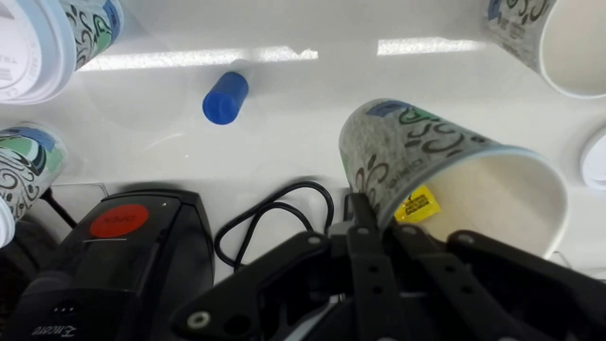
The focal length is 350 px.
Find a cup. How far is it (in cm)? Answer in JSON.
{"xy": [495, 185], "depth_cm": 16.8}
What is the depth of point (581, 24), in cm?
25.5
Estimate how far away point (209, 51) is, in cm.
32.0
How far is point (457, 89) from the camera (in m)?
0.34
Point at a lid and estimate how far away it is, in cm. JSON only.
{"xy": [224, 100], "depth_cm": 28.0}
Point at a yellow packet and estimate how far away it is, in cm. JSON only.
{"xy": [419, 206], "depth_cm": 20.4}
